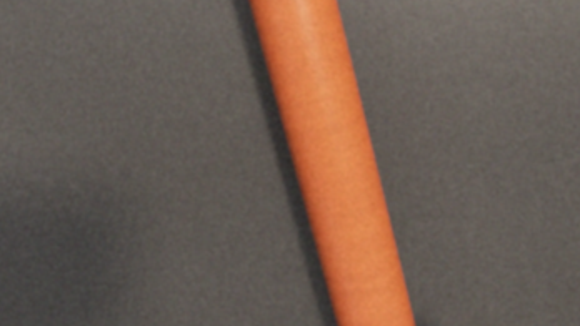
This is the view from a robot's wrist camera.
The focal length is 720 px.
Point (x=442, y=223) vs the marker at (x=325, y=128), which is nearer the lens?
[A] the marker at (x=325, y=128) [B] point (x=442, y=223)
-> A
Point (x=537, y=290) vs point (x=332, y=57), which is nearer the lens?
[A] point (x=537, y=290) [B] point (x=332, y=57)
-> B
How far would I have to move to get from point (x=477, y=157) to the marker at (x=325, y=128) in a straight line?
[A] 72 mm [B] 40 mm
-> B
